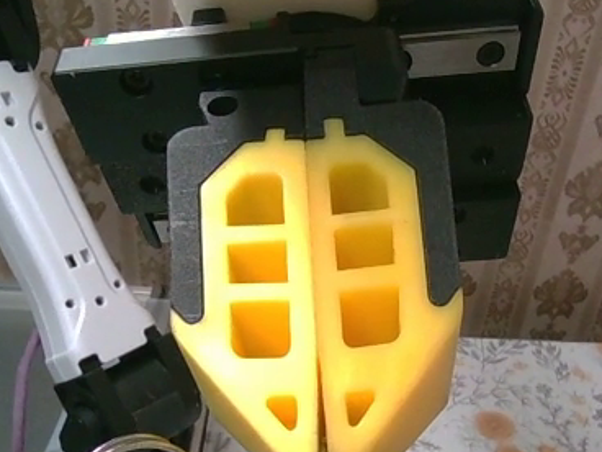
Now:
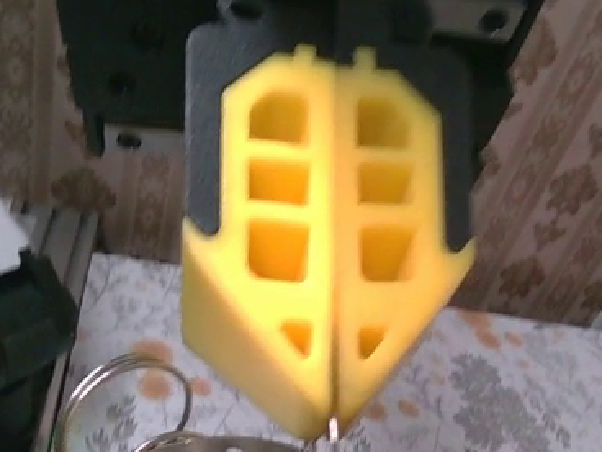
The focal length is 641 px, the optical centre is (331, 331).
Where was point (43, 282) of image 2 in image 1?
[167, 358]
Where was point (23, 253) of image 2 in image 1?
[149, 332]
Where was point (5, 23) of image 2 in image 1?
hidden
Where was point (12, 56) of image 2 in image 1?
hidden
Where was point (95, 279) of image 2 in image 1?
hidden
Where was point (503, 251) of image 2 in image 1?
out of view
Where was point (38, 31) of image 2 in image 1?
hidden
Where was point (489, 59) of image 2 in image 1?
moved
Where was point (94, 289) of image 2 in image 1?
hidden
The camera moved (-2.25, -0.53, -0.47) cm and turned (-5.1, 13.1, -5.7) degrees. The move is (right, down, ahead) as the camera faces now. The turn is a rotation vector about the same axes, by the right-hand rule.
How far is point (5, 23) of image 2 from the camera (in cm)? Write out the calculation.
In image 1: hidden, so can't triangulate
Depth by eye ≈ 57.5 cm
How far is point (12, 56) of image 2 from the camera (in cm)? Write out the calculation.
In image 1: hidden, so can't triangulate
Depth by eye ≈ 59.4 cm
